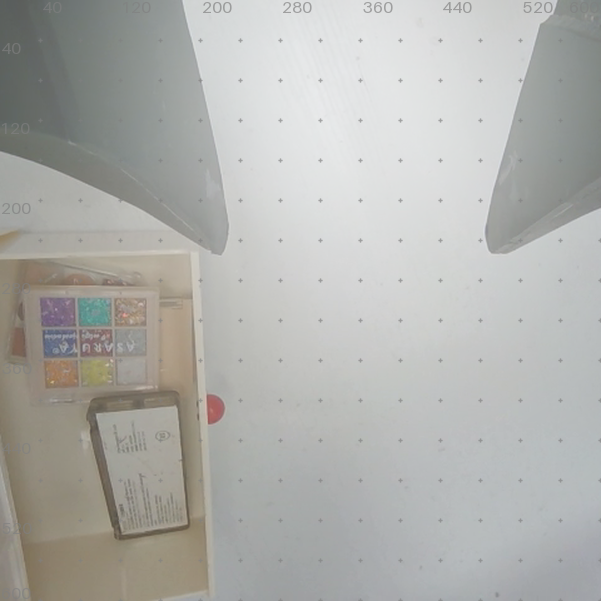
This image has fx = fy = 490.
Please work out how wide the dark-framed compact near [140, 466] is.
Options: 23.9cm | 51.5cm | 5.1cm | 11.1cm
5.1cm

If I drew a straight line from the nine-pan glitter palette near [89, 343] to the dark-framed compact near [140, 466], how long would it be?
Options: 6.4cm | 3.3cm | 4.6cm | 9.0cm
9.0cm

